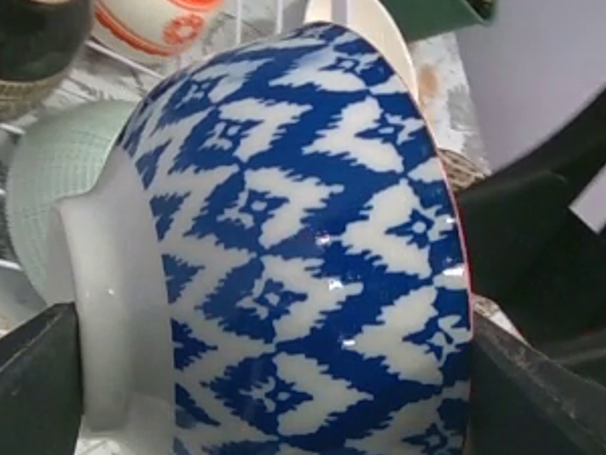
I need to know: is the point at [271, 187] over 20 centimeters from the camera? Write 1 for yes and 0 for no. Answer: 0
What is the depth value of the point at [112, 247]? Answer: It's roughly 14 centimeters from the lens.
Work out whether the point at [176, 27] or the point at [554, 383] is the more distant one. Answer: The point at [176, 27] sits farther back.
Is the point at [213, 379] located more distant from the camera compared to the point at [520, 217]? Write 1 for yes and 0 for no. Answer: 0
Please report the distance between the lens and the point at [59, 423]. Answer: Approximately 13 centimeters.
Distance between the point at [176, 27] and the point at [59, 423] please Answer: That's roughly 30 centimeters.
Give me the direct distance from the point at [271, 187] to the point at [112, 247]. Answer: Straight line: 3 centimeters.
